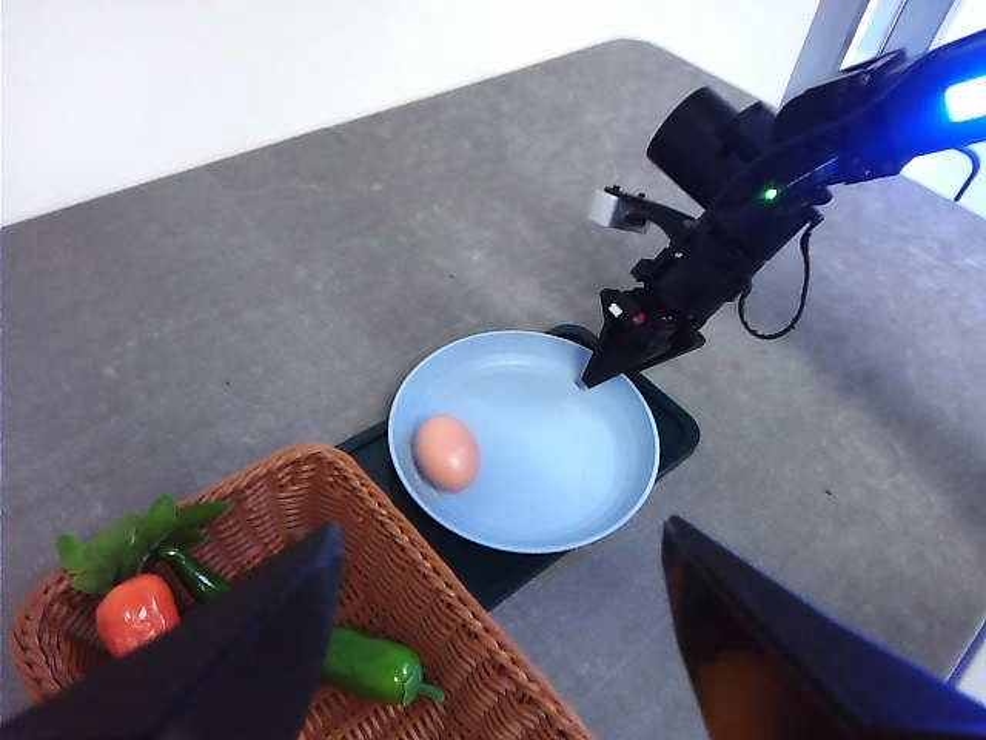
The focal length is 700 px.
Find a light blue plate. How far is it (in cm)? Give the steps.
Pixel: (555, 447)
Opposite edges: (387, 431), (658, 453)
Size in pixels = sqrt((658 - 387)^2 + (453 - 431)^2) = 272 px
Real size: about 20.8 cm
Depth = focal length * real size / size in pixels = 700 * 20.8 / 272 = 53.5 cm
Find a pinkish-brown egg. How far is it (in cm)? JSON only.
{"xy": [449, 450], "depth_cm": 50.0}
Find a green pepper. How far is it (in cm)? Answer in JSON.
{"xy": [372, 668], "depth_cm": 38.1}
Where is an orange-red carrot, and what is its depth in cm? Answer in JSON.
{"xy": [136, 612], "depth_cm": 36.3}
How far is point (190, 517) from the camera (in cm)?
39.8
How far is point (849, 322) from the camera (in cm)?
71.0
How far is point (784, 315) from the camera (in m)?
0.706
